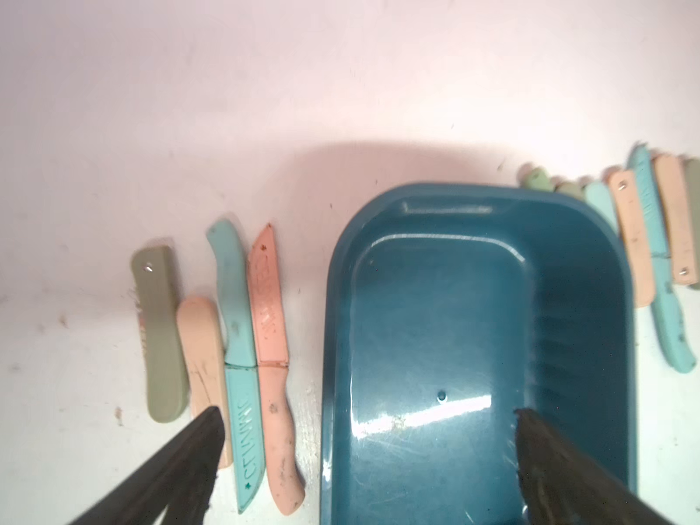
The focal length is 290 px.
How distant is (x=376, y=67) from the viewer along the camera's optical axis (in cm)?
20.6

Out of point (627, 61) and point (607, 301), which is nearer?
point (607, 301)

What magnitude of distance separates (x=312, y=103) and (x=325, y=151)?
32 millimetres

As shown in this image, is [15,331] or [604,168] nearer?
[15,331]

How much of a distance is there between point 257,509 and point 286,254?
0.153 m

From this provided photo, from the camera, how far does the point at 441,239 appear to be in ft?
0.658

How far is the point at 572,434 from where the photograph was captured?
0.605 feet

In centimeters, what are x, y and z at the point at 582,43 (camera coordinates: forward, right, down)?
(22.3, 18.7, -16.5)

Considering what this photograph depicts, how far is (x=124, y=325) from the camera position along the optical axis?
0.187 metres

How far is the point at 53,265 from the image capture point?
0.602ft

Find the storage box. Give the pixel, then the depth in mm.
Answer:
(435, 327), 200 mm

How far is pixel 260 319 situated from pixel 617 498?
0.560 ft

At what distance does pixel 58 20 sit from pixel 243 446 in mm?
270

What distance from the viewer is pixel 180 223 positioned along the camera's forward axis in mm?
191

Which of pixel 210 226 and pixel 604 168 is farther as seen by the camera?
pixel 604 168

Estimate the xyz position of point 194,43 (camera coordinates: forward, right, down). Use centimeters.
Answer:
(19.4, -10.1, -13.4)

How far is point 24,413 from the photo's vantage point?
0.180 meters

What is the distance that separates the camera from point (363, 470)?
0.635 feet
